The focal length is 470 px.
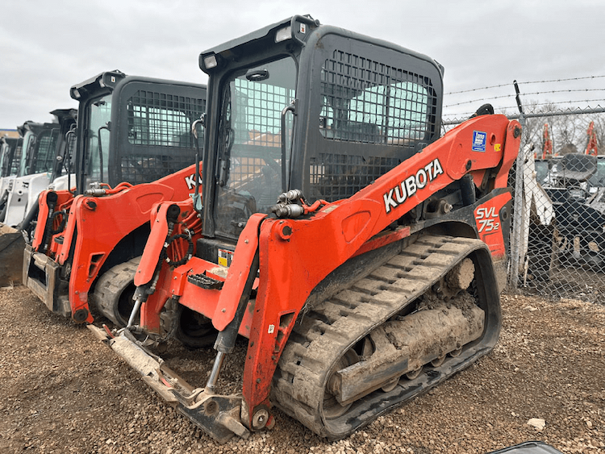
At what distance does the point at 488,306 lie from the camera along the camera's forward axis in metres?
3.94

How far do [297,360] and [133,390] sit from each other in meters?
1.50

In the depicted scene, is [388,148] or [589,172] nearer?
[388,148]

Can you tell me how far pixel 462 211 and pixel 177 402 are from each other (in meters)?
2.62

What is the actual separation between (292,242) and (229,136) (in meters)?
1.40

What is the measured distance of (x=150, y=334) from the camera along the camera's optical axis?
3617 millimetres

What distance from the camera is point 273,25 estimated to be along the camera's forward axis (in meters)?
2.93

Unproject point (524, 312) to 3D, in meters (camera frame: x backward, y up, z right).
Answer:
(-5.11, -0.93, 2.41)

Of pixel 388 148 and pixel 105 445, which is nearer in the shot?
pixel 105 445

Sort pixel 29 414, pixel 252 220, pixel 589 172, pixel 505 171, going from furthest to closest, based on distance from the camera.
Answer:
pixel 589 172 > pixel 505 171 > pixel 29 414 > pixel 252 220

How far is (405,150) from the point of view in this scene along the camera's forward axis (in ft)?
11.8

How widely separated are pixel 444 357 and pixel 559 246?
14.5 feet

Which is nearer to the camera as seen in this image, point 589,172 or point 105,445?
point 105,445

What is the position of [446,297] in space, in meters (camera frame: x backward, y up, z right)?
(-3.66, -0.54, 1.12)

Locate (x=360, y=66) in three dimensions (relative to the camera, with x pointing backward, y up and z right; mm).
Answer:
(-3186, 1085, 390)

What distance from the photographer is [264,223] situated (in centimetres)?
257

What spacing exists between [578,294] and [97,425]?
18.0 feet

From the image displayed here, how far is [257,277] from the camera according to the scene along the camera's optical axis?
9.34 feet

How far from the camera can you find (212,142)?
371cm

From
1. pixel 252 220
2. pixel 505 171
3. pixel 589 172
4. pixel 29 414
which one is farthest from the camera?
pixel 589 172

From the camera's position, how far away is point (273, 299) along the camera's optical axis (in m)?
2.58

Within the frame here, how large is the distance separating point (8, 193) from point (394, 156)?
9173 mm

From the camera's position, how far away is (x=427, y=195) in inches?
134
